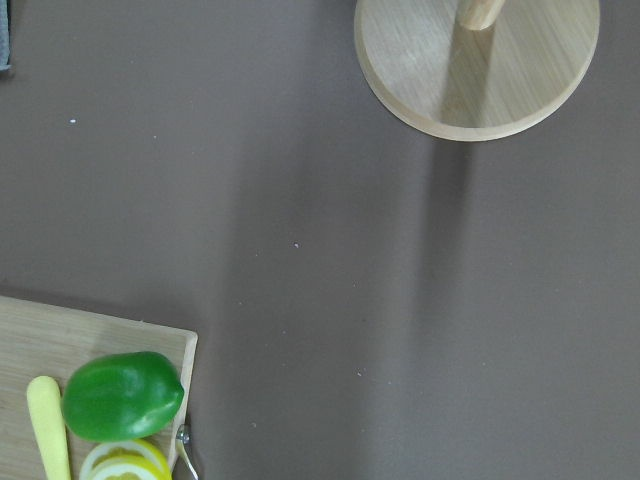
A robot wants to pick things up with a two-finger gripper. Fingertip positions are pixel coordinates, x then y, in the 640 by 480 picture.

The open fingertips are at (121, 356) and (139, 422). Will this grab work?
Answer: No

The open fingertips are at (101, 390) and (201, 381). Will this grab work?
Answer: No

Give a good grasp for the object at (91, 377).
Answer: [[131, 331], [140, 445]]

